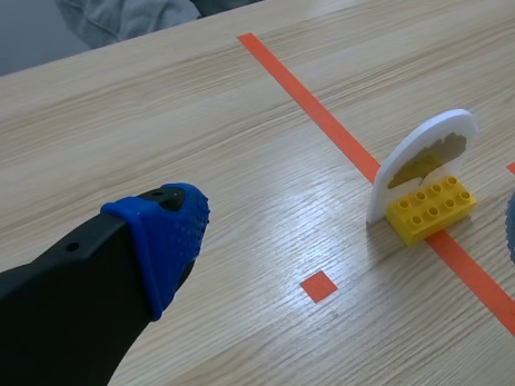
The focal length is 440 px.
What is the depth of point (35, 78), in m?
0.467
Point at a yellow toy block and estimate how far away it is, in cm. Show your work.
Location: (436, 206)
Edges: (394, 227), (466, 191)
Span in pixels = sqrt((466 - 394)**2 + (227 - 191)**2) = 80 px
Real span ~ 6.6 cm
Distance = focal length * real span / span in pixels = 440 * 6.6 / 80 = 36.3 cm
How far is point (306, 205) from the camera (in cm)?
36.3
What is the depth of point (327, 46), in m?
0.515
